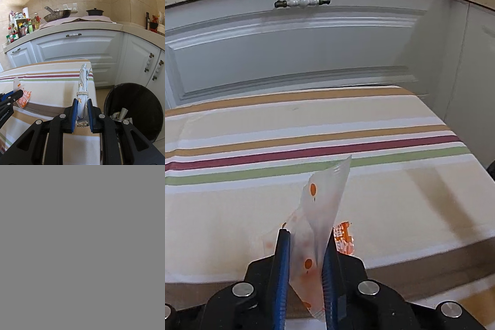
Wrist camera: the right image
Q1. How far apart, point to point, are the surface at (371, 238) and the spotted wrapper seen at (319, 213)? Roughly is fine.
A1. 8 cm.

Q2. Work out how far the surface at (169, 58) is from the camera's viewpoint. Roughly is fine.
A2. 49 cm.

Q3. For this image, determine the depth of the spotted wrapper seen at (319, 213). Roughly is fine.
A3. 11 cm.

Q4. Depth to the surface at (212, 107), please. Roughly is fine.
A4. 31 cm.

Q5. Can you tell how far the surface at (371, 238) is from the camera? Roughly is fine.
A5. 18 cm.

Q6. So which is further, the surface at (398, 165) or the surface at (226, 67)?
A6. The surface at (226, 67).

